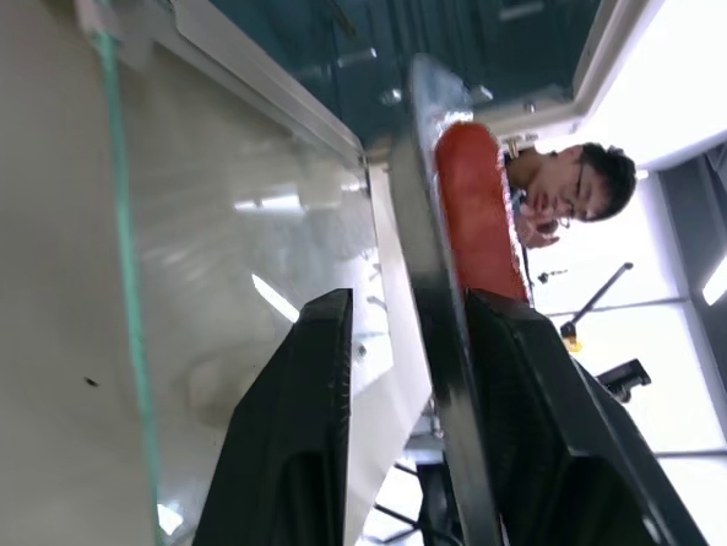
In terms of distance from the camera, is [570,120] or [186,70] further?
[570,120]

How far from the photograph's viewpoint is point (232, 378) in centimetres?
20.8

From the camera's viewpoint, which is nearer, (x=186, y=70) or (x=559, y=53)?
(x=186, y=70)

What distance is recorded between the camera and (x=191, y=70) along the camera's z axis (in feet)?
0.66

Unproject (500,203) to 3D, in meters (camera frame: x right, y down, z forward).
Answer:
(0.029, -0.015, 0.100)

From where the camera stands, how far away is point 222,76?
0.22 m

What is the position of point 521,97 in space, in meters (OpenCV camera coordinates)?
(0.108, -0.120, 0.325)

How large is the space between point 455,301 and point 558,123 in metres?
0.29

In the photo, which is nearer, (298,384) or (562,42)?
(298,384)

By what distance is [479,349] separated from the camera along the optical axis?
80 millimetres

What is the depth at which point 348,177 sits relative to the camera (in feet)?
1.13

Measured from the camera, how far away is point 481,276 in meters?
0.10

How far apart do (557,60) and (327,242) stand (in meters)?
0.19

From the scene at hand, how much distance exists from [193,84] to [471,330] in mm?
172

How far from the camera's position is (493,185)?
0.330 feet

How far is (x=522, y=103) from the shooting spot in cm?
32.5

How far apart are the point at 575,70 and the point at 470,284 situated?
279 millimetres

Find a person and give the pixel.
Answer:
(568,188)
